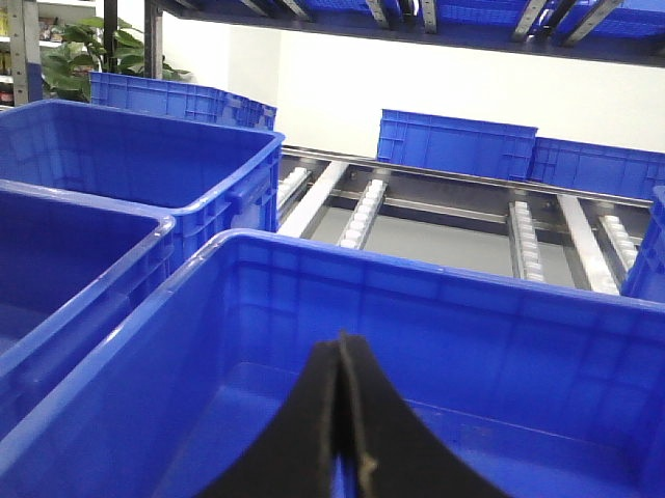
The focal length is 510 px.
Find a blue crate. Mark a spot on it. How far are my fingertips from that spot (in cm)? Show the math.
Where the fingertips would meet: pixel (342, 377), depth ≈ 11.7 cm
Blue crate: pixel (434, 142), depth ≈ 145.9 cm
Ahead = object depth − fingertip depth = 145.9 − 11.7 = 134.2 cm
Right of the fingertips ≈ 29.7 cm
Down from the fingertips ≈ -30.2 cm
Distance = √(ahead² + right² + down²) = √(134.2² + 29.7² + (-30.2)²) = 140.7 cm
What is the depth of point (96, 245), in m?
0.542
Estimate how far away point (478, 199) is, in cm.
110.5
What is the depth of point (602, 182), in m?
1.688
